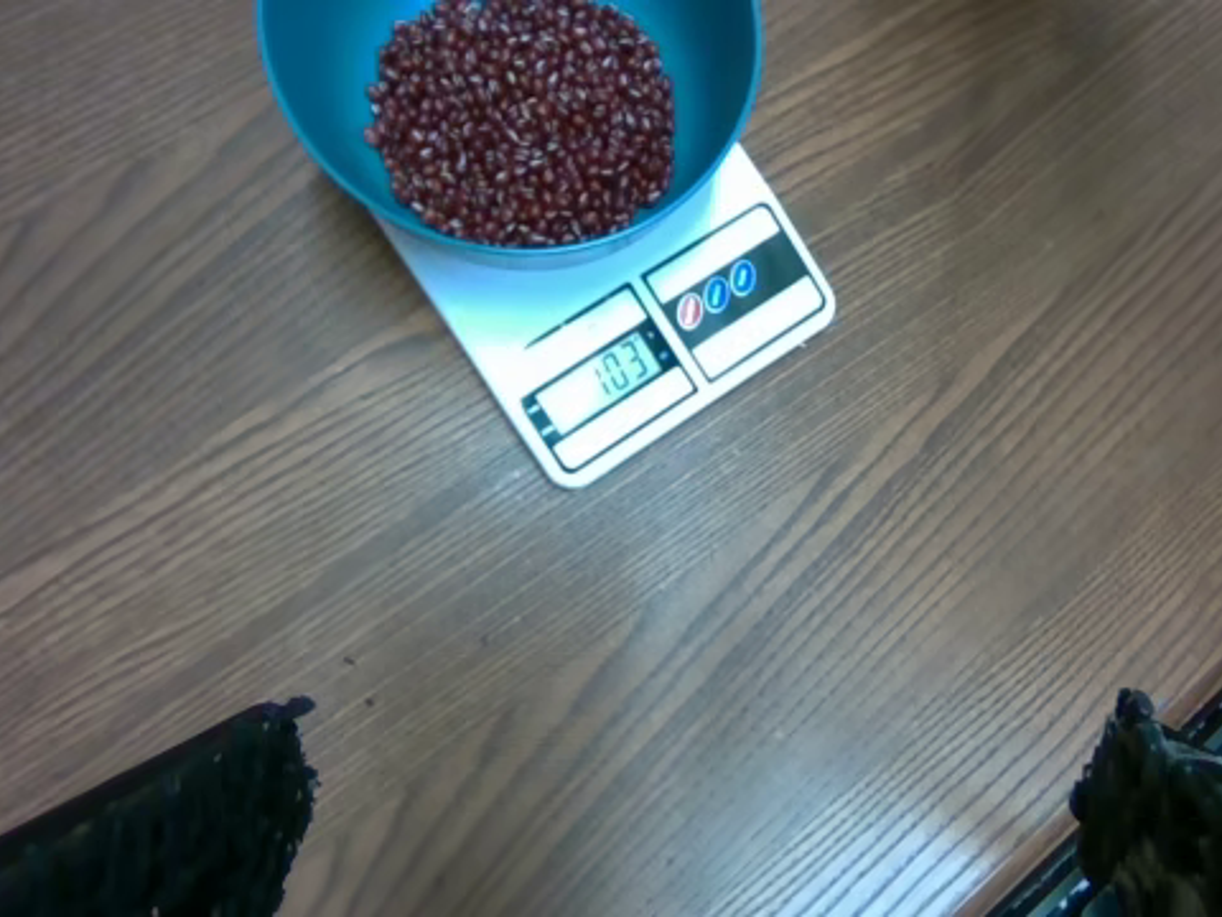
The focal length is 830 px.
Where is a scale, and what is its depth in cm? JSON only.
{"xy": [612, 342], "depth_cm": 35.6}
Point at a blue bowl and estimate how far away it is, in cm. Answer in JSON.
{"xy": [322, 36], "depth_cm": 29.6}
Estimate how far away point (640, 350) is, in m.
0.36
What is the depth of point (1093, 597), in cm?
39.9
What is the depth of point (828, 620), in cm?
37.5
